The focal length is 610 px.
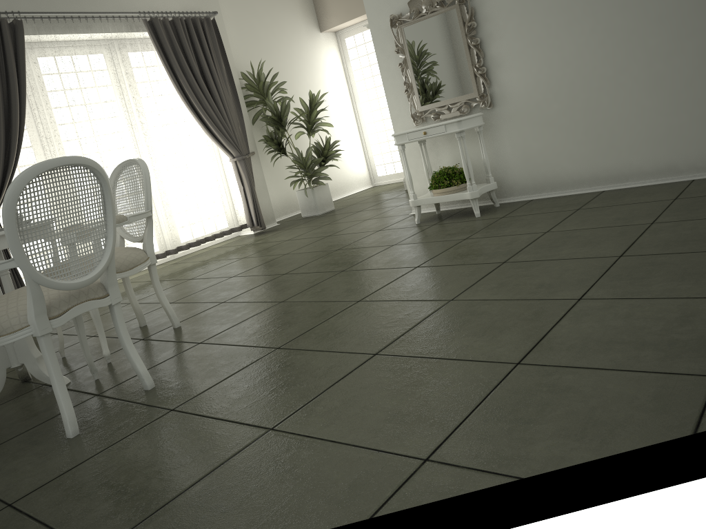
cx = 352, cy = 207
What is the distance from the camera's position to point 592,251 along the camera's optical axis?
3148 mm

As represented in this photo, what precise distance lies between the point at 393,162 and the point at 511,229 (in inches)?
213

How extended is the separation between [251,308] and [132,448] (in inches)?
62.9

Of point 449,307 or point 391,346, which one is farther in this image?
point 449,307

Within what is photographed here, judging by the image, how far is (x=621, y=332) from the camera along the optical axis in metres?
2.09

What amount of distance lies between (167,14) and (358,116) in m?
3.75

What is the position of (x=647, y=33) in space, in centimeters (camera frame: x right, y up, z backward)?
(207, 122, -428)

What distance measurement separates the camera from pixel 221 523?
1542mm

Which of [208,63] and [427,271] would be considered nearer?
[427,271]

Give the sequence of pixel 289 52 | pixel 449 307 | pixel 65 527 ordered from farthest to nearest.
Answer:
pixel 289 52 → pixel 449 307 → pixel 65 527

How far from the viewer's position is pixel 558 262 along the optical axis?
3.10 meters

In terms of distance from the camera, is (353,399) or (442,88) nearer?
(353,399)

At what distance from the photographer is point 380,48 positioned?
5.68 m

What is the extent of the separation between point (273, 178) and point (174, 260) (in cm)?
195

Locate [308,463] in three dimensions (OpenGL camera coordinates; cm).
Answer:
(-13, -73, -173)

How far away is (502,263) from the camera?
333 cm

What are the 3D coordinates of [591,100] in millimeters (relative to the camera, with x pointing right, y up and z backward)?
(1814, 812, -4622)

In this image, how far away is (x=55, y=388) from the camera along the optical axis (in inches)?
93.2

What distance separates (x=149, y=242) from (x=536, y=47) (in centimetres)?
325

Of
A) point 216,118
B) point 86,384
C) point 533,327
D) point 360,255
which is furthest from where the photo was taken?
point 216,118

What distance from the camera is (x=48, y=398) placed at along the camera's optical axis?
9.58 feet

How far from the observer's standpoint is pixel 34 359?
10.1 ft

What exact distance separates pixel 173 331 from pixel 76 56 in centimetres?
360
